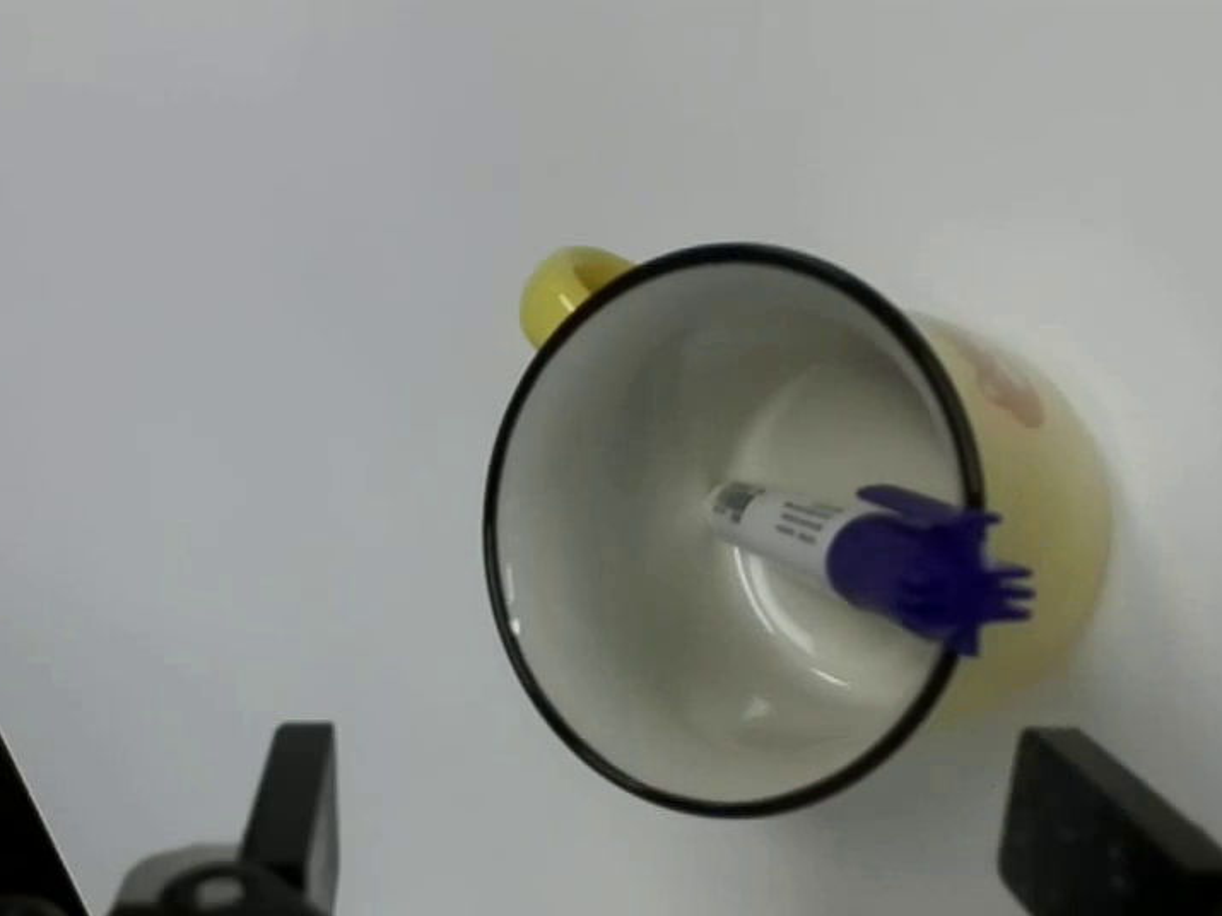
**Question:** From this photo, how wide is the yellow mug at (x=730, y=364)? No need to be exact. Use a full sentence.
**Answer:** Edge to edge, the yellow mug at (x=730, y=364) spans 12 cm.

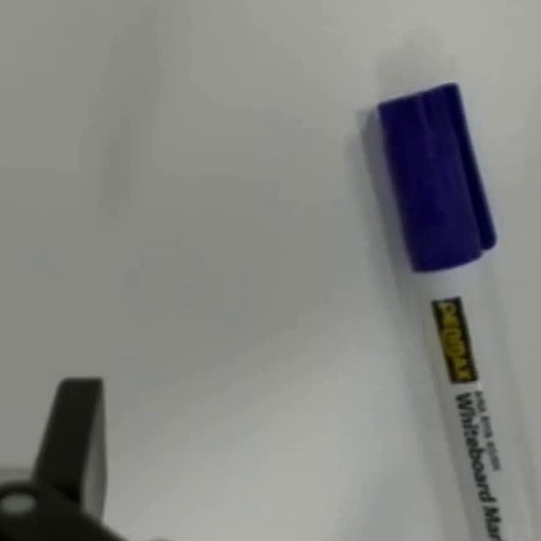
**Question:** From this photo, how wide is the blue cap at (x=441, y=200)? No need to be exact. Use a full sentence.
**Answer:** Edge to edge, the blue cap at (x=441, y=200) spans 2 cm.

